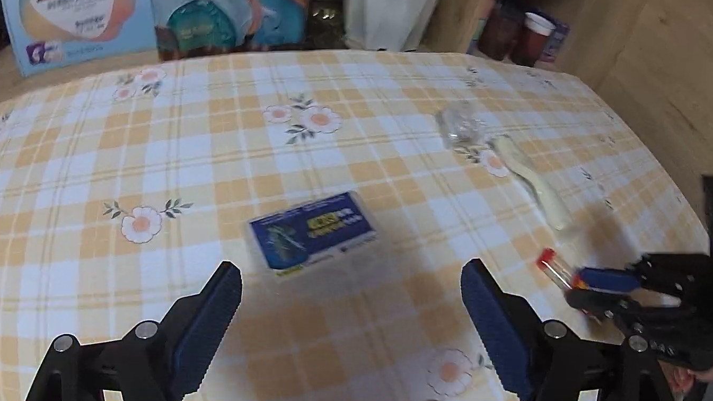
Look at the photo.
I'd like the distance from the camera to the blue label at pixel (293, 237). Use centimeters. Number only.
17.6
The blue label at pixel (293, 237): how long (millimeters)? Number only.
64
